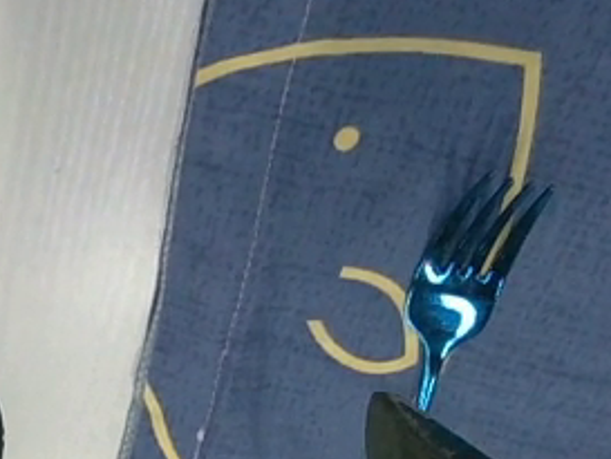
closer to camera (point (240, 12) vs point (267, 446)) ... point (240, 12)
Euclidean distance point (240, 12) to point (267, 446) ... 127 millimetres
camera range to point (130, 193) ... 233 millimetres
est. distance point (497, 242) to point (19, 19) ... 136 millimetres
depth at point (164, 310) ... 244 millimetres
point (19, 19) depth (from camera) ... 214 millimetres
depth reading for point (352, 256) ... 241 millimetres
